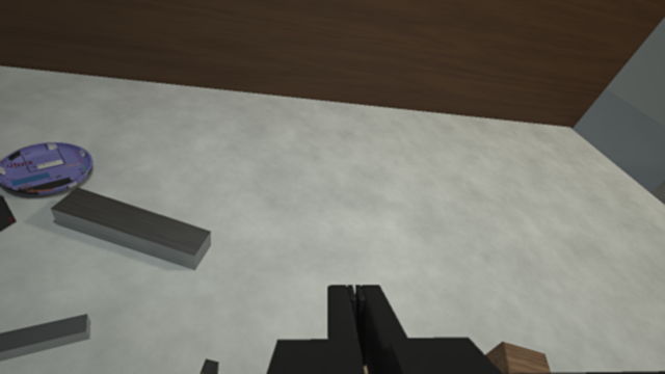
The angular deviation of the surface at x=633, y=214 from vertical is 90°.
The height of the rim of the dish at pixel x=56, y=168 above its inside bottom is 1.0 cm.
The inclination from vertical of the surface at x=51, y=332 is 90°.
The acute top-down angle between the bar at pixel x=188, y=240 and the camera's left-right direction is 12°.
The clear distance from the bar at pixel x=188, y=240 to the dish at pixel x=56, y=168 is 1.9 cm.
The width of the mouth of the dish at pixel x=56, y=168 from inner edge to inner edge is 7.8 cm.
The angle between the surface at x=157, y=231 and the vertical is 90°.
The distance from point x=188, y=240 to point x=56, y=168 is 18.8 cm.
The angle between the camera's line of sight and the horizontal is 40°.
